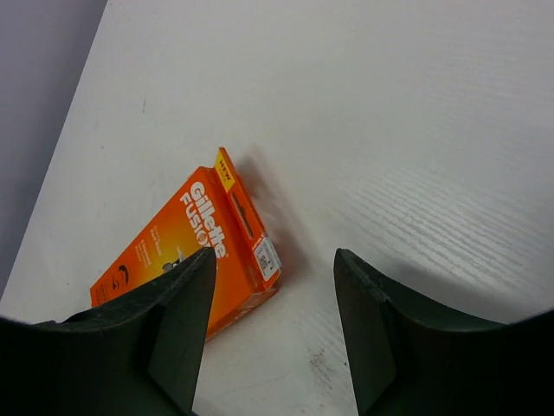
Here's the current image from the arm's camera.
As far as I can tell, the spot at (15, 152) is 0.495 metres from the camera.
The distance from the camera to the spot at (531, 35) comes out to 0.149 metres.
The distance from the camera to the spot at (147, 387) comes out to 0.075 metres.
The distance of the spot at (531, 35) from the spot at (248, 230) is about 0.168 metres.
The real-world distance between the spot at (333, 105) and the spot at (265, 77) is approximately 0.066 metres.
